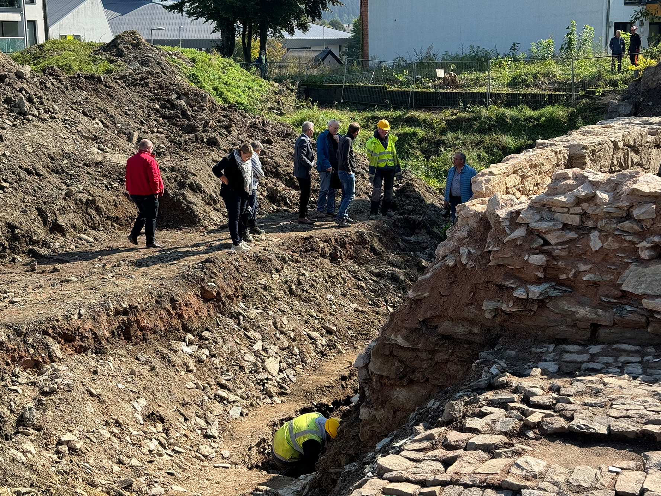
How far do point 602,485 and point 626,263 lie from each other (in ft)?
7.20

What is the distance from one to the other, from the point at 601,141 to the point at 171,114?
7814 mm

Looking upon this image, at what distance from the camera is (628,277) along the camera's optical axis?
18.3ft

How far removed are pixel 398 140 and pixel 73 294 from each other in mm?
12277

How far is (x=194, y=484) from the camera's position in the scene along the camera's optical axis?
6783mm

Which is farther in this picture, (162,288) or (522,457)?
(162,288)

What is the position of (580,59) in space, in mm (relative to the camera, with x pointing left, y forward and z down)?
(-7074, 21071, -5319)

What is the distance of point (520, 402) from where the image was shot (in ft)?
16.1

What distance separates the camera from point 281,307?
9763mm

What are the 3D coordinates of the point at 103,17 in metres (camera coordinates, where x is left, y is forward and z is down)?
(14.70, 48.65, -14.95)

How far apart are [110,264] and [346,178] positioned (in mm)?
3699

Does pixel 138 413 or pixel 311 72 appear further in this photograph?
pixel 311 72

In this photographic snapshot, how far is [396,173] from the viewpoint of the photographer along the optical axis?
11930 millimetres

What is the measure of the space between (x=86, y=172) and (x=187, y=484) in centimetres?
601

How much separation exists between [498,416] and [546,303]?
1391 mm

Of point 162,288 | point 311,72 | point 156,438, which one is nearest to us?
point 156,438

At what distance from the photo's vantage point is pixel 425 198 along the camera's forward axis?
1410cm

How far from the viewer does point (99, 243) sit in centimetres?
1024

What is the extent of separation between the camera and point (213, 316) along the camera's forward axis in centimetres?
896

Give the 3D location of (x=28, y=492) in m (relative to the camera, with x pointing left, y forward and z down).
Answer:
(2.42, 5.99, 1.95)

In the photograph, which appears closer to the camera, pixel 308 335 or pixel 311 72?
pixel 308 335

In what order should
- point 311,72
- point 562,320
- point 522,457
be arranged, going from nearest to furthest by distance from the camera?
point 522,457 < point 562,320 < point 311,72

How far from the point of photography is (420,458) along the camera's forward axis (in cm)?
453
